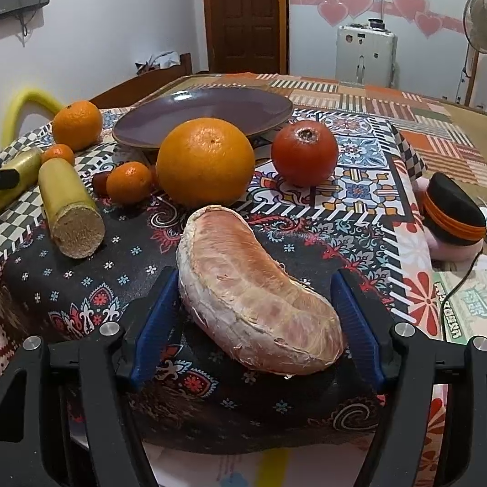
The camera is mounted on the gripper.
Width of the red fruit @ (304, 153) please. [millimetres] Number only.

47

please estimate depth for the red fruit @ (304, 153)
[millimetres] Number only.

181

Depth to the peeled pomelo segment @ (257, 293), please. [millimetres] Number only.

94

